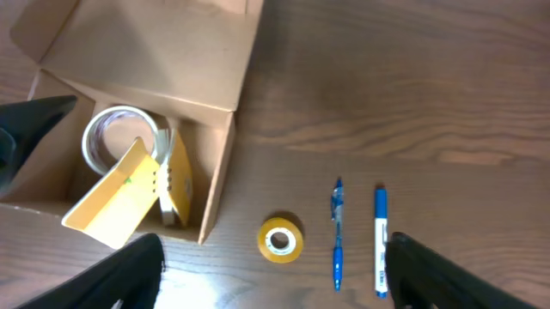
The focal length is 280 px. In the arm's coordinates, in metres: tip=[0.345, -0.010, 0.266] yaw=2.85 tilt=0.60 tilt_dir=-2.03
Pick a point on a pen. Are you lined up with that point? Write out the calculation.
Pen: pixel (337, 200)
Where the gripper would land if lowered straight down: (249, 213)
Gap right in the image ≈ 0.116 m
Gap up in the image ≈ 0.018 m
Image right, in the arm's axes = (cos(yaw), sin(yaw)) = (cos(2.85), sin(2.85)) = (-0.958, 0.287)
Image up, in the arm's axes = (-sin(yaw), cos(yaw)) = (-0.287, -0.958)
Move = gap right · image right + gap up · image up = 0.116 · (-0.958, 0.287) + 0.018 · (-0.287, -0.958) = (-0.116, 0.016) m
Target = tip + move = (0.345, -0.010) + (-0.116, 0.016) = (0.229, 0.006) m
Length of the move = √((-0.116)² + 0.016²) = 0.117 m
Lined up (within 0.02 m)? 0.117 ≥ 0.02, so no
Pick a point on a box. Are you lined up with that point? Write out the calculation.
Box: pixel (151, 55)
Where the gripper would land if lowered straight down: (249, 213)
Gap right in the image ≈ -0.107 m
Gap up in the image ≈ 0.165 m
Image right, in the arm's axes = (cos(yaw), sin(yaw)) = (cos(2.85), sin(2.85)) = (-0.958, 0.287)
Image up, in the arm's axes = (-sin(yaw), cos(yaw)) = (-0.287, -0.958)
Move = gap right · image right + gap up · image up = -0.107 · (-0.958, 0.287) + 0.165 · (-0.287, -0.958) = (0.055, -0.189) m
Target = tip + move = (0.345, -0.010) + (0.055, -0.189) = (0.400, -0.199) m
Length of the move = √(0.055² + (-0.189)²) = 0.197 m
Lined up (within 0.02 m)? 0.197 ≥ 0.02, so no
